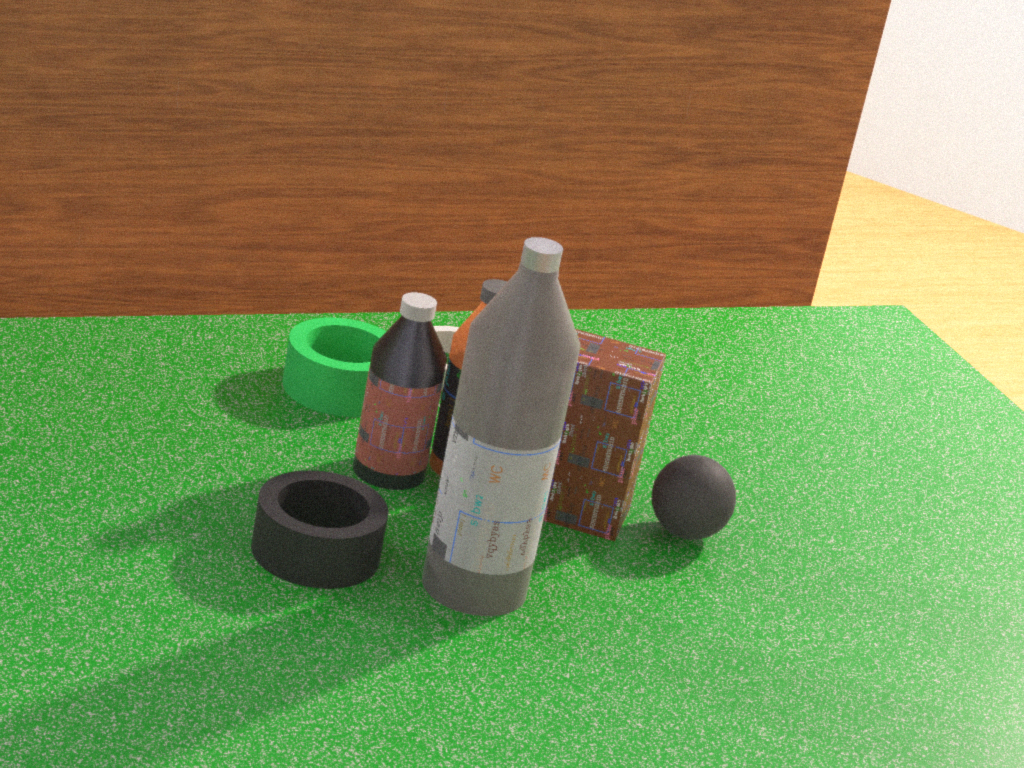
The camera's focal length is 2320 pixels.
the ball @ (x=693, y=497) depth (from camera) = 2.01 meters
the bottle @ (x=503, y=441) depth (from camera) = 1.81 meters
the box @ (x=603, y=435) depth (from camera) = 1.99 meters
